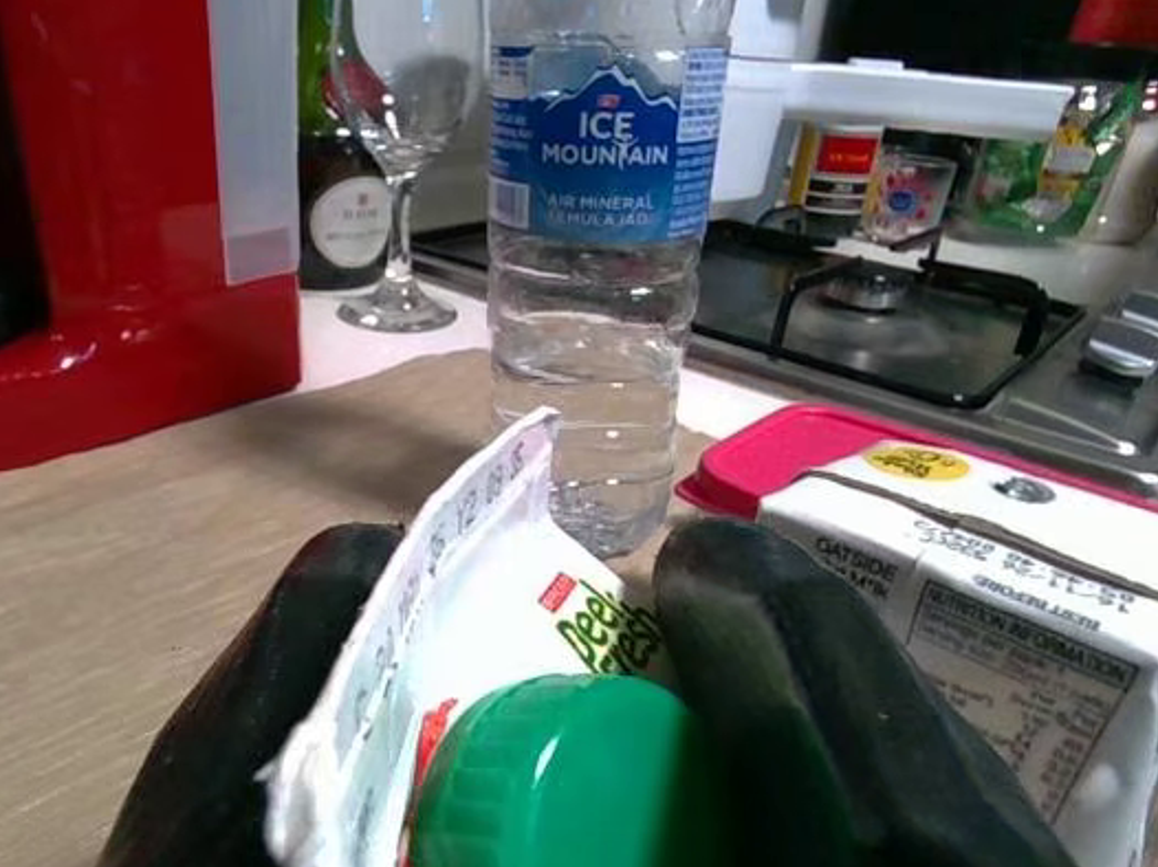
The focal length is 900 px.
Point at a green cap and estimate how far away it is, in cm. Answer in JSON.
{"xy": [569, 841], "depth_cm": 6.6}
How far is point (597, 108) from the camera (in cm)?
21.3
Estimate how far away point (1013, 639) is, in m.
0.10
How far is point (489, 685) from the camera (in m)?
0.08
